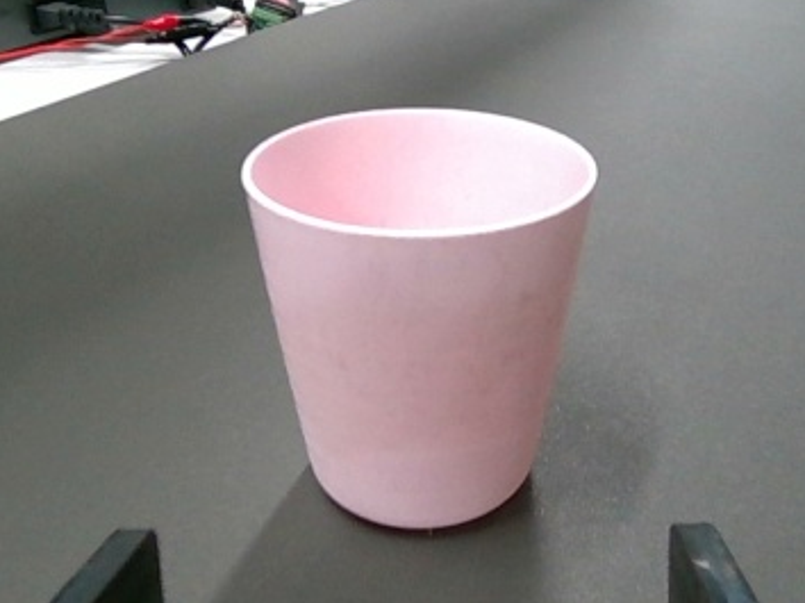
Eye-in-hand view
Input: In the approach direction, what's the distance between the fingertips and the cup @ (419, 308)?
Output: 9 mm
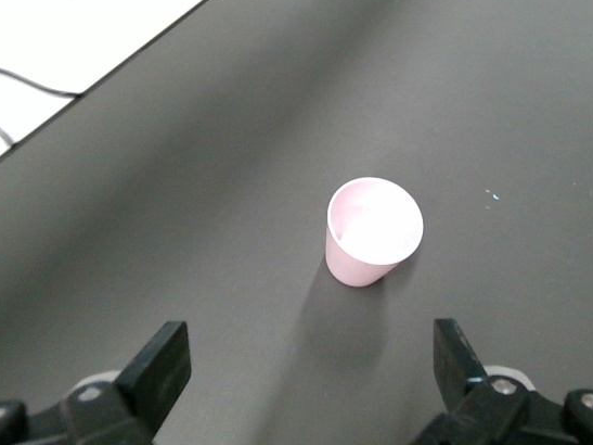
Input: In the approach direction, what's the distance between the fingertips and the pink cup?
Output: 234 mm
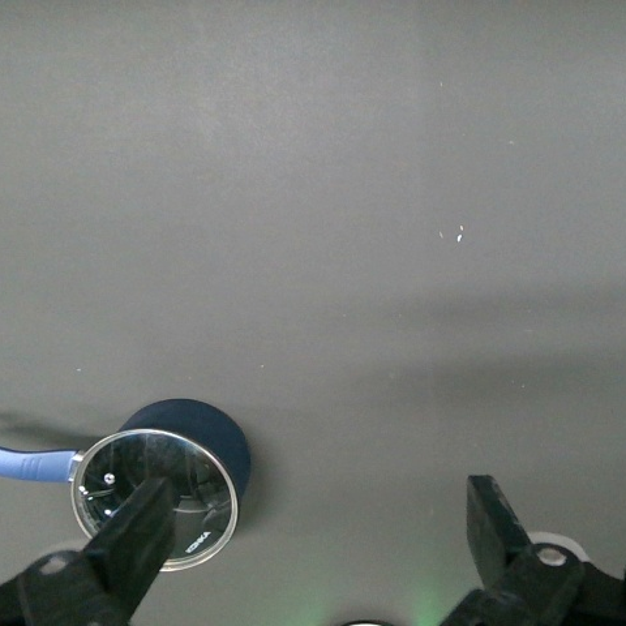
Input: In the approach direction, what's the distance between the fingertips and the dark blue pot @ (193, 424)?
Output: 371 mm
